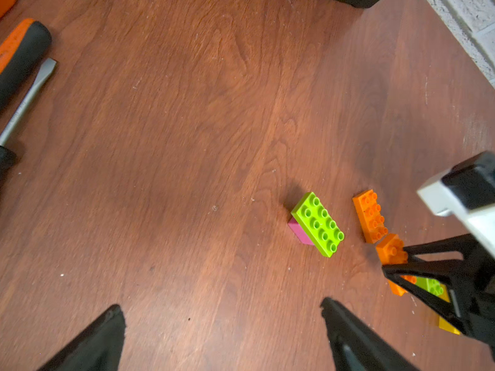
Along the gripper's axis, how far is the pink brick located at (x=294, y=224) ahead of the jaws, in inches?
5.1 in
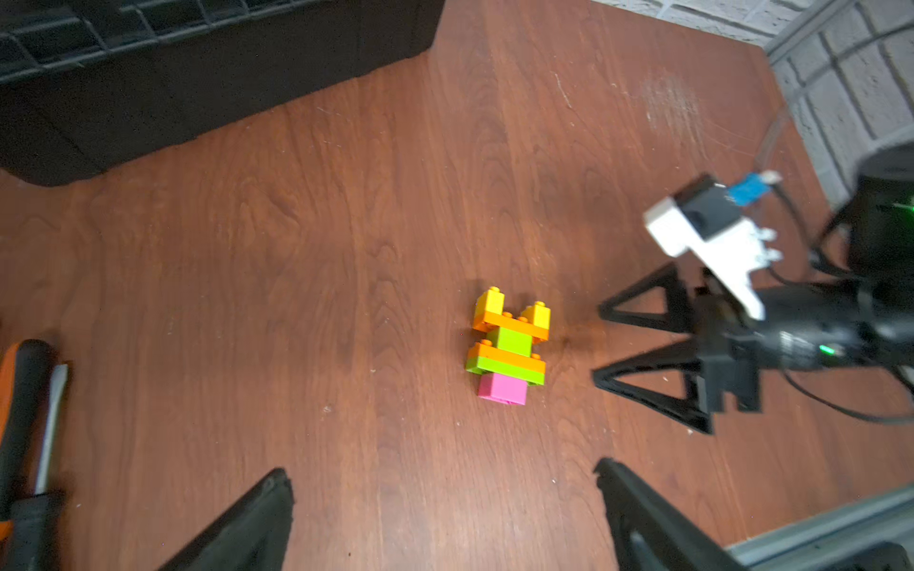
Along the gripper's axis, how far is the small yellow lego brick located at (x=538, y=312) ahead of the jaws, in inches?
7.7 in
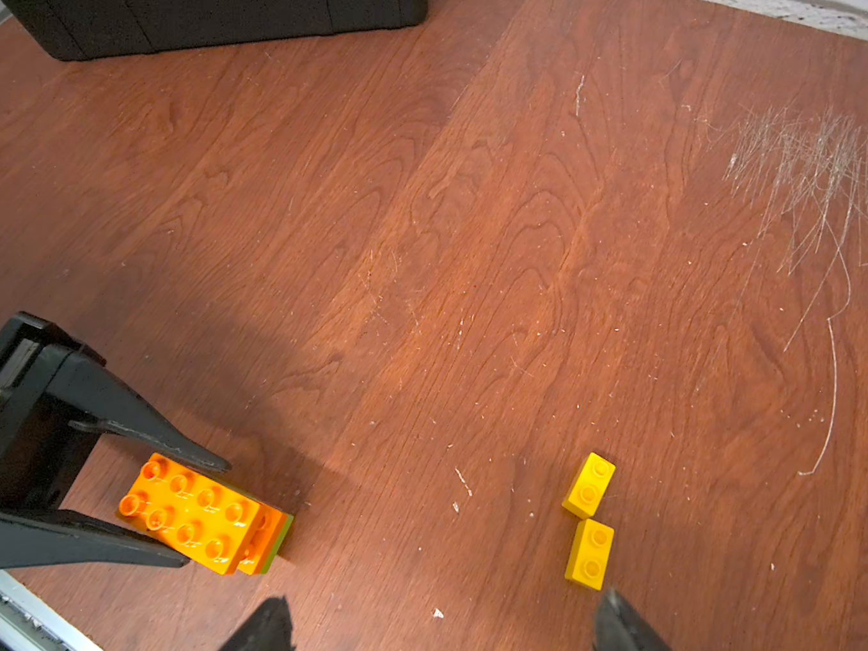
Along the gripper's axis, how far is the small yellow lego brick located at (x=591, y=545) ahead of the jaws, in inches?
4.4 in
